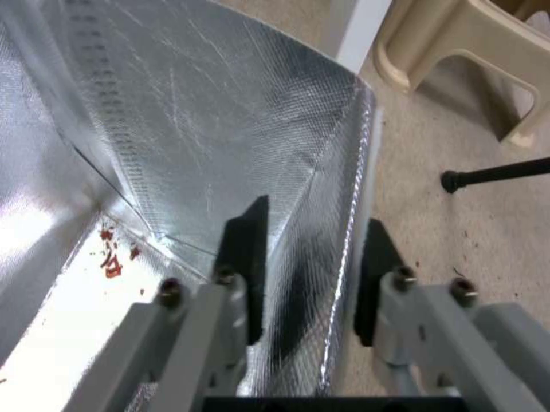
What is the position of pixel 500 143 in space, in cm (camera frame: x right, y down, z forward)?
(40.4, -8.8, 49.4)

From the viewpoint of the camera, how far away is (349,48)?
0.726 ft

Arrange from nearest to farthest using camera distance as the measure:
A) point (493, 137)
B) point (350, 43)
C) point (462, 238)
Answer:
1. point (350, 43)
2. point (462, 238)
3. point (493, 137)

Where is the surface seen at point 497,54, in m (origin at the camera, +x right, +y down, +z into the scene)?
(0.362, -0.190, 0.449)

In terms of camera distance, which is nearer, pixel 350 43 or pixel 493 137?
pixel 350 43

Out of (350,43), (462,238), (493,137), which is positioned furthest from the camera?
(493,137)

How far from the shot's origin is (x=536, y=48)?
1.395 feet

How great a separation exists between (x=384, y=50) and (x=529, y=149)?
300 millimetres

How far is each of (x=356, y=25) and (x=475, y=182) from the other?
31.4 centimetres

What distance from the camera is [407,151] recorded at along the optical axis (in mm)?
430

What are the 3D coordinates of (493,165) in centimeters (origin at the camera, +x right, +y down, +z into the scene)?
(37.0, -5.5, 46.7)

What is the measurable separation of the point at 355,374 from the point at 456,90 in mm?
450

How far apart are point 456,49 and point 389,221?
27.6cm

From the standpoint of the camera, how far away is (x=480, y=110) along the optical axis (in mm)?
517

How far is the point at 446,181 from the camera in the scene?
1.375 feet

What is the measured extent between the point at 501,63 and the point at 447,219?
0.791 feet

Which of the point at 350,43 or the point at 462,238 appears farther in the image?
the point at 462,238

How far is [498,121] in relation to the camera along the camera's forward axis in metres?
0.517

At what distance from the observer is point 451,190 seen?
0.417 meters

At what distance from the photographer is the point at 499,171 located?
38.0 cm

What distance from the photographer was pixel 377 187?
39.9 cm

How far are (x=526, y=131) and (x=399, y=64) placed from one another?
0.259 m

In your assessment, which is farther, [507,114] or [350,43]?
[507,114]
